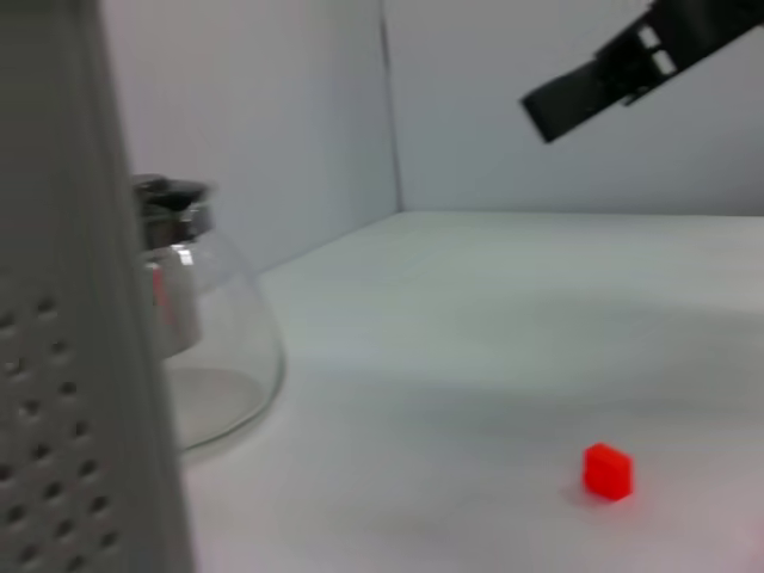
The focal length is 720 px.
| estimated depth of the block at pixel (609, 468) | 27 centimetres. |
